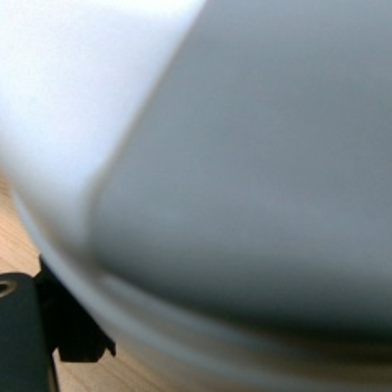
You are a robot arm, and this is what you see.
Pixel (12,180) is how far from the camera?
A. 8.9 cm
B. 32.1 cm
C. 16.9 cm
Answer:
C
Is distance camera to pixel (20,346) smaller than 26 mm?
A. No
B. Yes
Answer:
A
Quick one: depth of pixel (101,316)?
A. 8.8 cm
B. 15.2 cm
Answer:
A
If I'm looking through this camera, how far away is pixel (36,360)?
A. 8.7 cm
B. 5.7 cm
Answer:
B
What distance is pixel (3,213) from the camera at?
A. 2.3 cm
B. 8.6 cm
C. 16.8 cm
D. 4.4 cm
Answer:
C
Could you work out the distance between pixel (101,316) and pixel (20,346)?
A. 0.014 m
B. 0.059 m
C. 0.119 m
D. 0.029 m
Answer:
D
